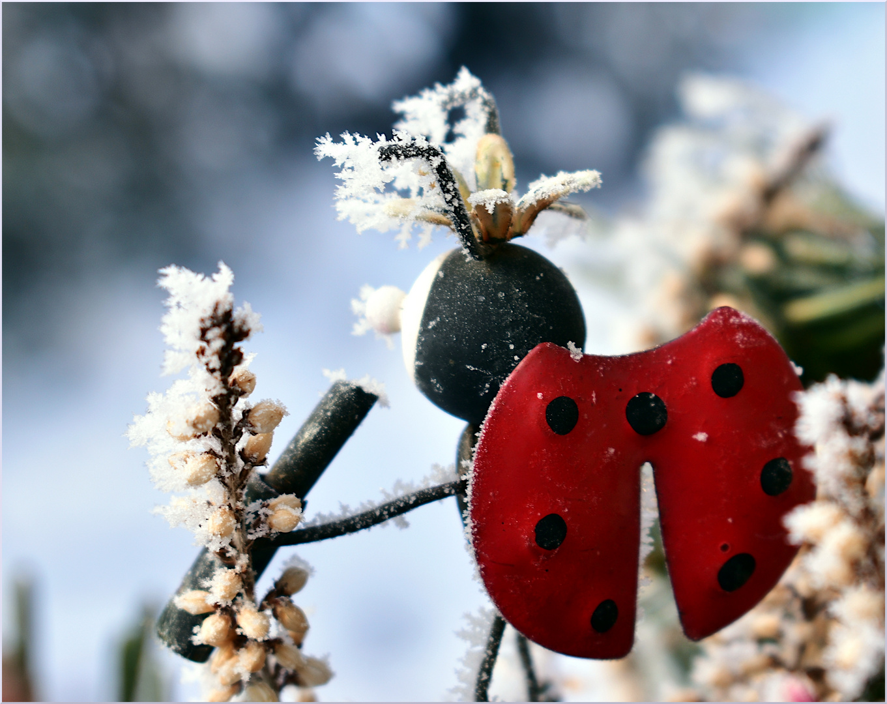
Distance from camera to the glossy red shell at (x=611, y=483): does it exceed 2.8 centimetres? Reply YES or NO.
YES

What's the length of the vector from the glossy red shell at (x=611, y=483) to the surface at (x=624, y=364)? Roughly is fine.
1 centimetre

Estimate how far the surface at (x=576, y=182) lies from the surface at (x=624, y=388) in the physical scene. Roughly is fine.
2 centimetres

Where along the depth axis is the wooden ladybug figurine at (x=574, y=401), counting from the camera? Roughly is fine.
7 centimetres

